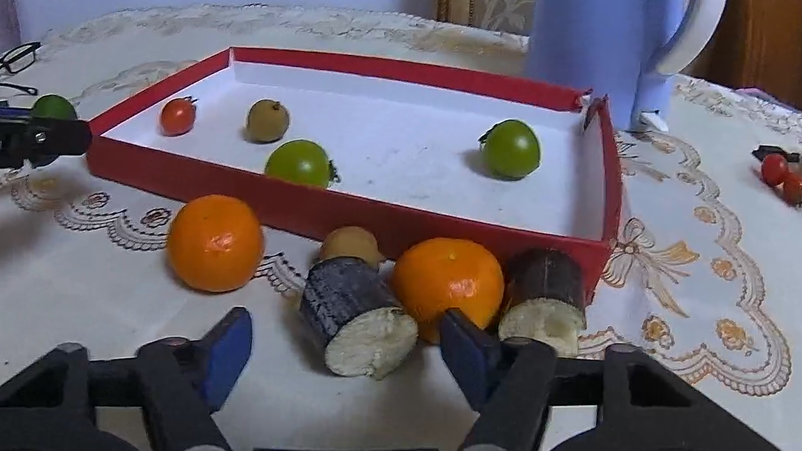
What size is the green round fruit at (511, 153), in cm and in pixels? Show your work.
Actual span ~ 3.5 cm
Endpoints: (500, 122), (521, 178)
Span in the image = sqrt((521 - 500)**2 + (178 - 122)**2) = 60 px
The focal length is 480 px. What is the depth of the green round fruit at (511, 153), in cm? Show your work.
Depth = focal length * actual span / span in the image = 480 * 3.5 / 60 = 28.0 cm
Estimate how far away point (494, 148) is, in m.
0.27
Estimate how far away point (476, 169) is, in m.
0.29
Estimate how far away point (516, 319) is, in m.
0.16
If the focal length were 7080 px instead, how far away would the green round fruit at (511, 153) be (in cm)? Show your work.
Depth = focal length * actual span / span in the image = 7080 * 3.5 / 60 = 413.0 cm
